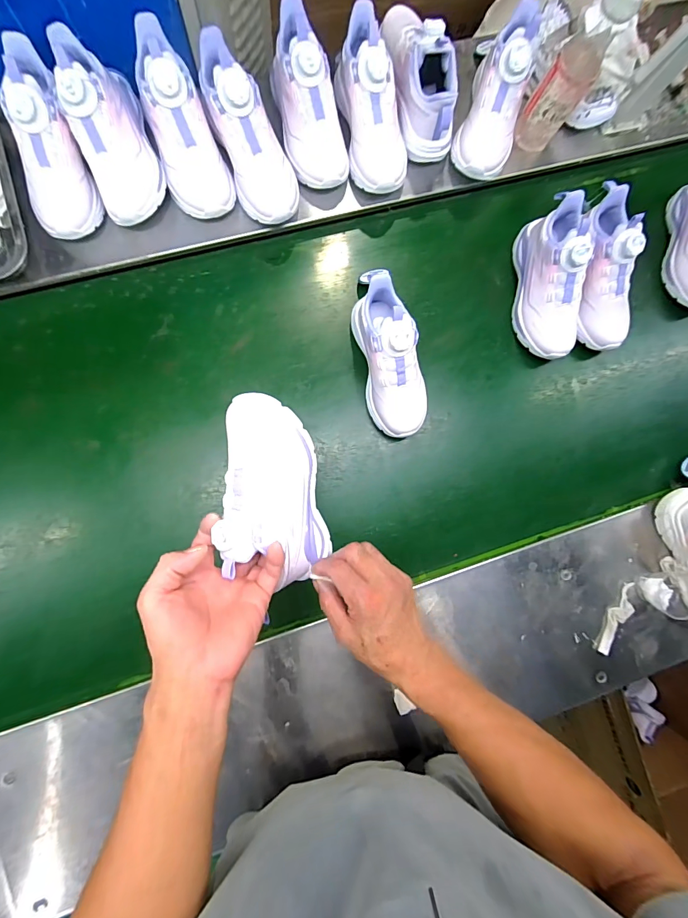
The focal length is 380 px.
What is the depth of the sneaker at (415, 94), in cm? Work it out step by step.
Opposite edges: (405, 5), (437, 162)
Actual span across the view ≈ 21.9 cm
Apparent span = sqrt((437 - 405)^2 + (162 - 5)^2) = 160 px
Distance = focal length * actual span / apparent span = 380 * 21.9 / 160 = 52.0 cm
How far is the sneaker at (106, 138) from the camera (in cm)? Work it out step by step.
Opposite edges: (58, 22), (147, 220)
Actual span across the view ≈ 27.8 cm
Apparent span = sqrt((147 - 58)^2 + (220 - 22)^2) = 217 px
Distance = focal length * actual span / apparent span = 380 * 27.8 / 217 = 48.7 cm
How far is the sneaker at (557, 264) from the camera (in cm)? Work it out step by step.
Opposite edges: (558, 195), (554, 359)
Actual span across the view ≈ 25.2 cm
Apparent span = sqrt((558 - 554)^2 + (359 - 195)^2) = 164 px
Distance = focal length * actual span / apparent span = 380 * 25.2 / 164 = 58.4 cm
